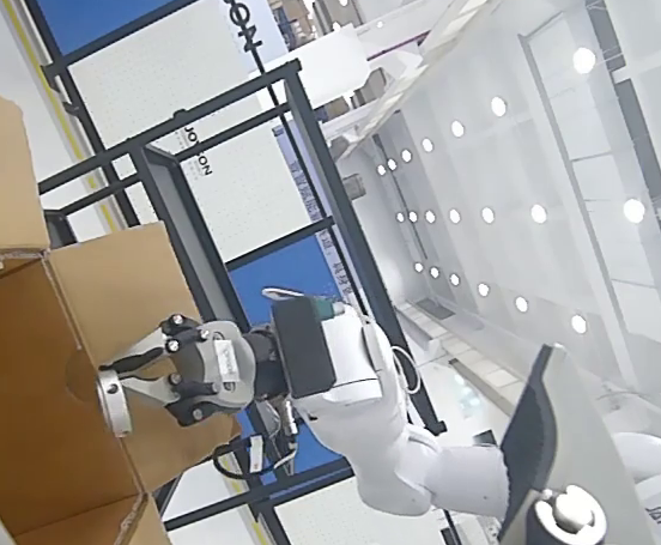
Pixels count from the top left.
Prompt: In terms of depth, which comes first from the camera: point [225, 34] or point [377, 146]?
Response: Point [225, 34].

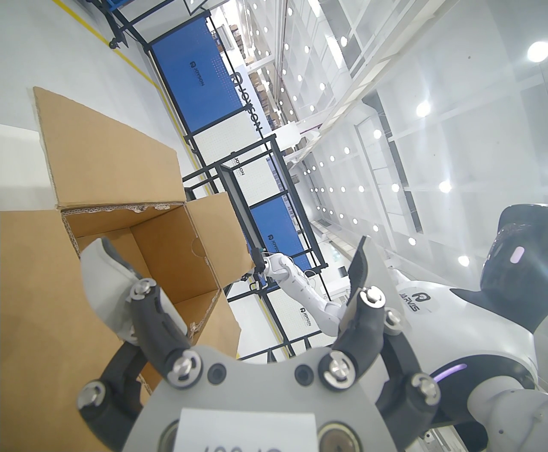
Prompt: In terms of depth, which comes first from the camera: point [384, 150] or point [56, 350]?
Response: Point [56, 350].

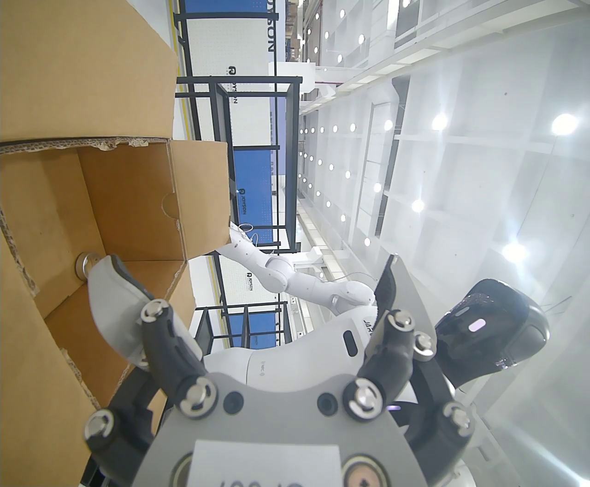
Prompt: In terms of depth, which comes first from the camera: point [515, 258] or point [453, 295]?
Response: Point [515, 258].

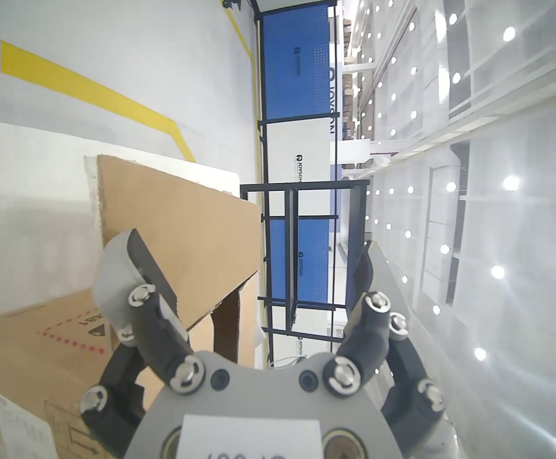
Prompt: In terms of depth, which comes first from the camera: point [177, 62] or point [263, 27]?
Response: Point [177, 62].

